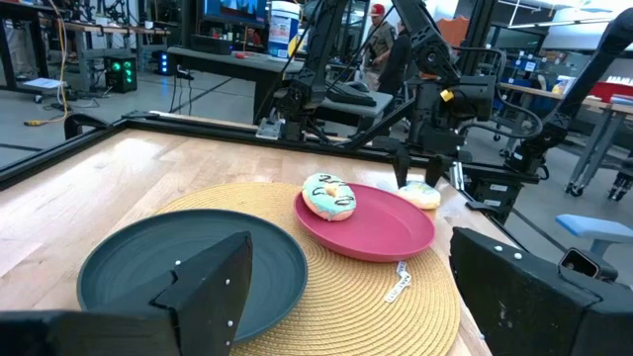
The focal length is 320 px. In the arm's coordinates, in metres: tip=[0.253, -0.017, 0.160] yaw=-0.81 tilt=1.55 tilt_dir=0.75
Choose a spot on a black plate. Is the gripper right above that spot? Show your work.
Black plate: at (148, 252)
Spot straight below the gripper: below the picture
Gap right in the picture ≈ -0.160 m
Gap up in the picture ≈ 0.180 m
Picture right, in the arm's axes = (cos(yaw), sin(yaw)) = (cos(-0.81), sin(-0.81)) = (0.689, -0.724)
Picture up, in the arm's axes = (-sin(yaw), cos(yaw)) = (0.724, 0.689)
Move = gap right × picture right + gap up × picture up = -0.160 × (0.689, -0.724) + 0.180 × (0.724, 0.689) = (0.020, 0.240) m
Goal = tip + move = (0.253, -0.017) + (0.020, 0.240) = (0.273, 0.223) m
Length of the move = √(0.020² + 0.240²) = 0.241 m
Lined up (within 0.02 m)? 0.241 ≥ 0.02, so no
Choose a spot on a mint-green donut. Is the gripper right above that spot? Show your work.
Mint-green donut: at (328, 194)
Spot straight below the gripper: below the picture
Gap right in the picture ≈ 0.023 m
Gap up in the picture ≈ 0.318 m
Picture right, in the arm's axes = (cos(yaw), sin(yaw)) = (cos(-0.81), sin(-0.81)) = (0.689, -0.724)
Picture up, in the arm's axes = (-sin(yaw), cos(yaw)) = (0.724, 0.689)
Move = gap right × picture right + gap up × picture up = 0.023 × (0.689, -0.724) + 0.318 × (0.724, 0.689) = (0.246, 0.202) m
Goal = tip + move = (0.253, -0.017) + (0.246, 0.202) = (0.499, 0.185) m
Length of the move = √(0.246² + 0.202²) = 0.318 m
Lined up (within 0.02 m)? 0.318 ≥ 0.02, so no
